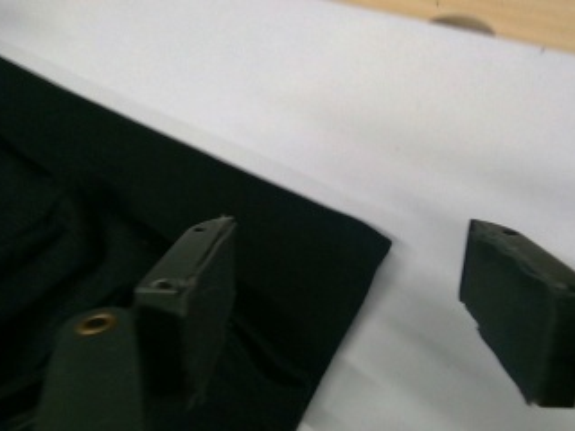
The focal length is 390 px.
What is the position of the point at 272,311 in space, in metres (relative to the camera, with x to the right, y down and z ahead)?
(-0.006, 0.039, 0.161)

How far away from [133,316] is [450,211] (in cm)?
13.7

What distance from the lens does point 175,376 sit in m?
0.07

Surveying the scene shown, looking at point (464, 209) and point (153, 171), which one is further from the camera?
point (153, 171)

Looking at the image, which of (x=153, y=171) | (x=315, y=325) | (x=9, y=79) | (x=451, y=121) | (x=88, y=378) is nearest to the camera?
(x=88, y=378)

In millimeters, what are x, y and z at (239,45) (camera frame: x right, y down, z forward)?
(-29, -106, 245)

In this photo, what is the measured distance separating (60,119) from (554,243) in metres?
0.28

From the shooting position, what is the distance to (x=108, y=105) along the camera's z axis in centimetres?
24.9

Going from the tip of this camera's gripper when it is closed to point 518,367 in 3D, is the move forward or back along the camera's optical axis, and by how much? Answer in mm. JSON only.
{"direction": "back", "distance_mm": 38}

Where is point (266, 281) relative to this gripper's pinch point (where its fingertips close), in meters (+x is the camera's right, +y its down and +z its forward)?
(-0.024, 0.021, 0.056)

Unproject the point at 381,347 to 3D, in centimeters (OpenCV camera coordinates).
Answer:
(3.6, 5.0, 14.7)

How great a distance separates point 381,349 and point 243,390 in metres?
0.06

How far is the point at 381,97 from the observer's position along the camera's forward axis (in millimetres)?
201

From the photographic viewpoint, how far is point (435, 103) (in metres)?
0.19

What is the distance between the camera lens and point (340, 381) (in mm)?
145

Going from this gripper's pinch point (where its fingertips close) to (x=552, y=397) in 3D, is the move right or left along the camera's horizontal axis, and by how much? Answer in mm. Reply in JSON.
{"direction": "right", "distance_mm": 33}

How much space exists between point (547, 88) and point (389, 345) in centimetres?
14.4

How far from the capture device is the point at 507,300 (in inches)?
3.09

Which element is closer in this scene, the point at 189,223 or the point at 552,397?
the point at 552,397

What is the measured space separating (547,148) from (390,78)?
0.08 metres

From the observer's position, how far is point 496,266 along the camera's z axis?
8.3 centimetres

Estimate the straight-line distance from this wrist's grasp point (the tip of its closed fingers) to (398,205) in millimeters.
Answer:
69

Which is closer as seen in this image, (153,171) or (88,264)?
(88,264)

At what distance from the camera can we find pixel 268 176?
195mm

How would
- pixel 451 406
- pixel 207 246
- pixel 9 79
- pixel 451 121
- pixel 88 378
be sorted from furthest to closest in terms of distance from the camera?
pixel 9 79 → pixel 451 121 → pixel 451 406 → pixel 207 246 → pixel 88 378

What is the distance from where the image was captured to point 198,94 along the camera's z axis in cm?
23.4

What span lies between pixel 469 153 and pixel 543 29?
0.12 meters
